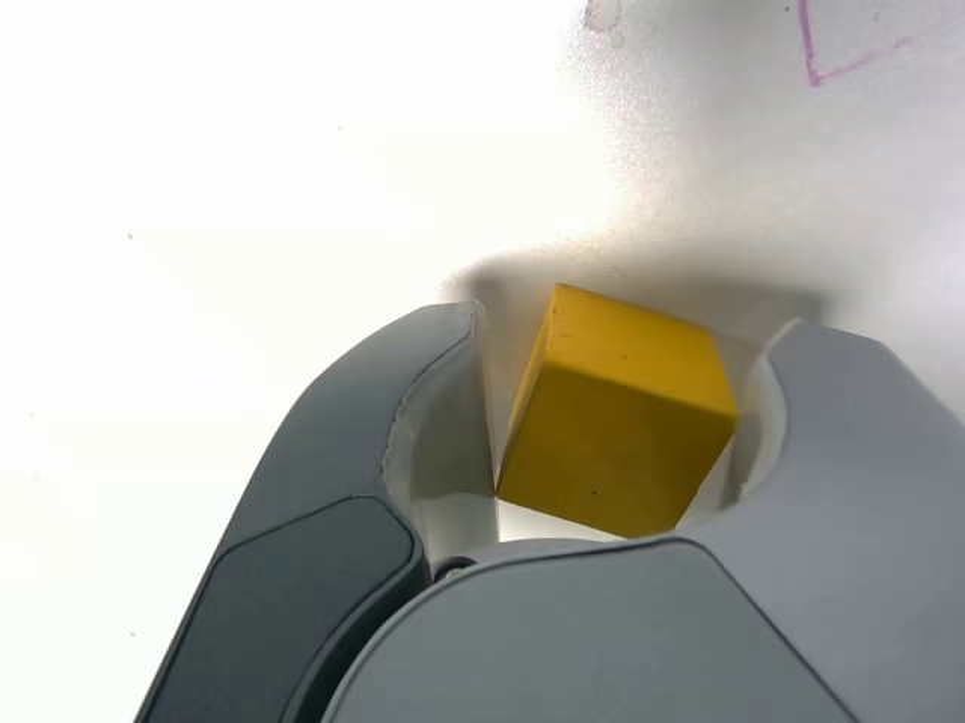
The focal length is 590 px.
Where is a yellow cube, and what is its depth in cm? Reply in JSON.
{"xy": [623, 408], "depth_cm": 11.3}
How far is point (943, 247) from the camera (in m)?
0.127
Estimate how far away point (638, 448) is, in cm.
11.5
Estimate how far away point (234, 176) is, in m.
0.147
